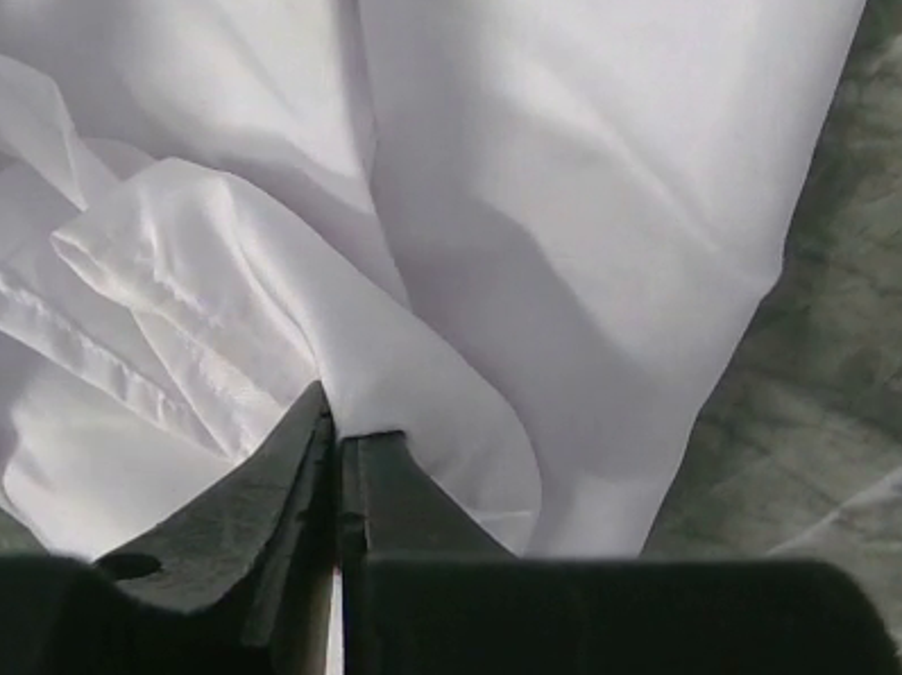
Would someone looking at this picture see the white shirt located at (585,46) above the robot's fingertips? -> Yes.
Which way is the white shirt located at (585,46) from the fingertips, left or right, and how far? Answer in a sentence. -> Compared with the fingertips, the white shirt located at (585,46) sits off to the side by 1.6 inches right.
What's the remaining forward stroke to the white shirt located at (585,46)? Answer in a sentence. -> To be level with the white shirt located at (585,46), the gripper must still advance 1.7 inches.
